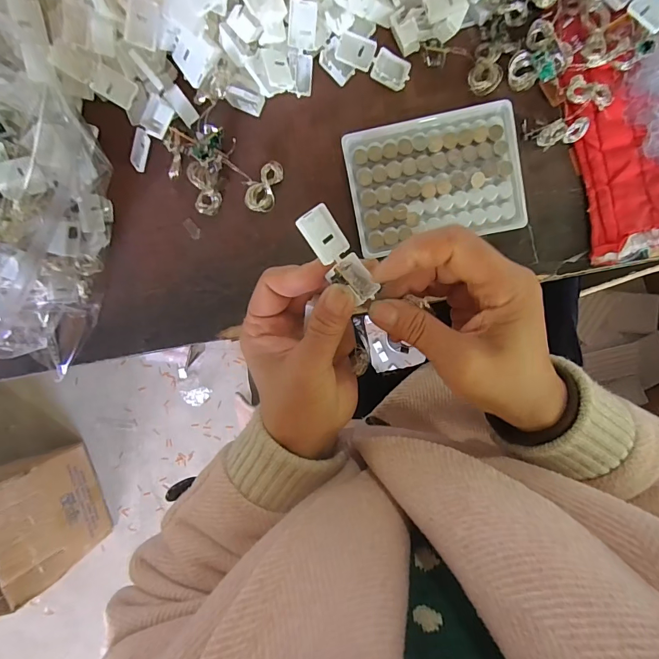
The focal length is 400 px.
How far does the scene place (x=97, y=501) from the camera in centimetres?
107.9

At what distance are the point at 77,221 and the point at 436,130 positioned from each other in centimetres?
27.4

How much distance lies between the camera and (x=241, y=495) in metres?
0.265

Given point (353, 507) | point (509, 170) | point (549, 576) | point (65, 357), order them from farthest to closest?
point (65, 357) > point (509, 170) > point (353, 507) > point (549, 576)

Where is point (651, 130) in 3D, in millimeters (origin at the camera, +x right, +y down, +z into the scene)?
(246, -151, 300)

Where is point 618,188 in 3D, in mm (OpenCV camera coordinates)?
(223, -108, 303)

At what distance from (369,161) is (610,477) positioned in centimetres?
27.5

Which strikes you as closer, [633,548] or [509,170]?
[633,548]

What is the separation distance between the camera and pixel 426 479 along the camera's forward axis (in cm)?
21.7

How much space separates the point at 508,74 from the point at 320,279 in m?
0.230

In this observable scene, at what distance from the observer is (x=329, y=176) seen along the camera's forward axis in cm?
33.1

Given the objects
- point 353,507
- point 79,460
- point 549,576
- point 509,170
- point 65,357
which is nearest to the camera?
point 549,576

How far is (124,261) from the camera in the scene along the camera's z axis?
1.139 feet

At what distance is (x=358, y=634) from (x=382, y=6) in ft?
1.274

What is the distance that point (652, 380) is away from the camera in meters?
0.876

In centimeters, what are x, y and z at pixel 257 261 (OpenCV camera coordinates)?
(-6.0, -5.7, 35.0)

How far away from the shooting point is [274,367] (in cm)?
24.2

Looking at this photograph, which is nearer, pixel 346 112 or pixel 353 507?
pixel 353 507

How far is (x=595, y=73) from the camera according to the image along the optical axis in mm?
301

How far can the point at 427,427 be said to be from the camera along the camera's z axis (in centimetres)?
37.5

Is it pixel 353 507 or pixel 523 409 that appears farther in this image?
pixel 353 507

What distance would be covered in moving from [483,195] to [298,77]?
169 mm

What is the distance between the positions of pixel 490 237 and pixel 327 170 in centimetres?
14.1
